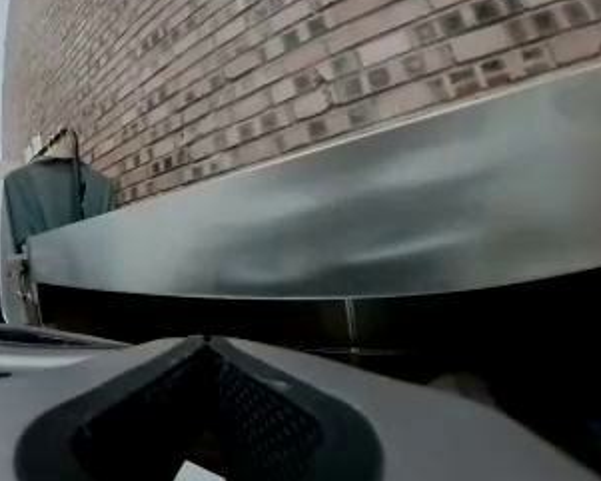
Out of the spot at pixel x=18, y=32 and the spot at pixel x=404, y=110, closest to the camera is the spot at pixel x=404, y=110.
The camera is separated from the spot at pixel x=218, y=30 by 74.0 cm.
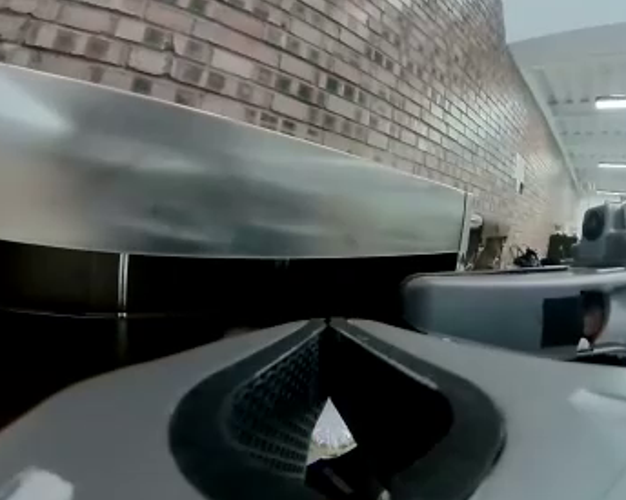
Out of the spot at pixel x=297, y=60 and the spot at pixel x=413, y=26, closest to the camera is the spot at pixel x=297, y=60.
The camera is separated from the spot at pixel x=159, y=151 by 11.9 cm.
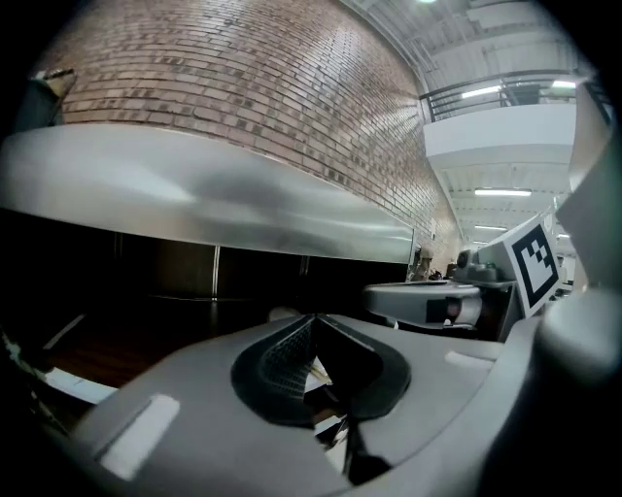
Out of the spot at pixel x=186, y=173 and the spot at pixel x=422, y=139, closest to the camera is the spot at pixel x=186, y=173.
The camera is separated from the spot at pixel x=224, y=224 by 9.7 cm.
